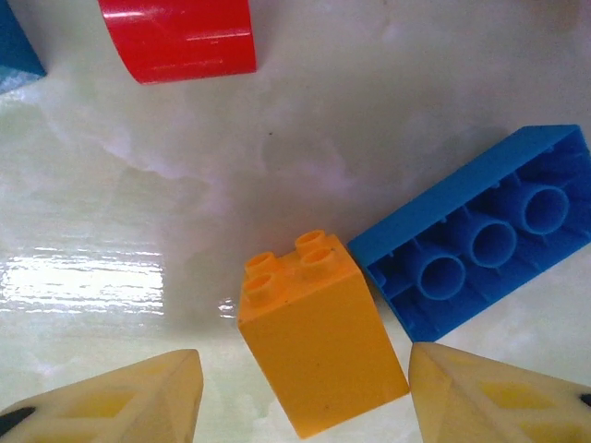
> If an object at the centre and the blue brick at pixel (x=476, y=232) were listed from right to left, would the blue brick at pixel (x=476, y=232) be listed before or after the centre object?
before
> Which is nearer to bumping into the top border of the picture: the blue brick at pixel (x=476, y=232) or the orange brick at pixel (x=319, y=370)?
the blue brick
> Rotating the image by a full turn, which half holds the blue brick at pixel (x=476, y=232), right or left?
right
